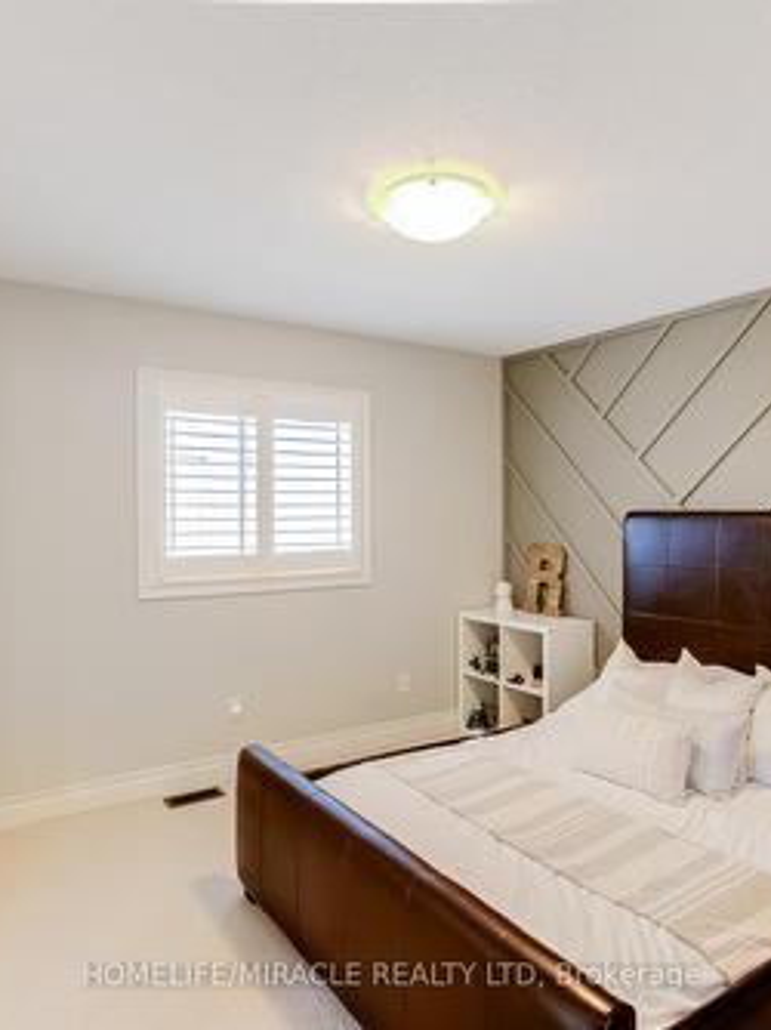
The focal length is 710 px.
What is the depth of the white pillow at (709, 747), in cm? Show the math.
Endpoints: (709, 710), (709, 795)
Real span ≈ 29.6 cm
Apparent span = 795 - 710 = 85 px
Distance from the camera = focal length · real span / apparent span = 710 · 29.6 / 85 = 247.2 cm
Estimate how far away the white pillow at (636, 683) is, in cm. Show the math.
Endpoints: (599, 681), (667, 689)
Real span ≈ 27.8 cm
Apparent span = √((667 - 599)² + (689 - 681)²) = 68 px
Distance from the camera = focal length · real span / apparent span = 710 · 27.8 / 68 = 290.3 cm
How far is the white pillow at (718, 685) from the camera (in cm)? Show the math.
Endpoints: (671, 676), (753, 707)
Real span ≈ 34.4 cm
Apparent span = √((753 - 671)² + (707 - 676)²) = 88 px
Distance from the camera = focal length · real span / apparent span = 710 · 34.4 / 88 = 277.5 cm
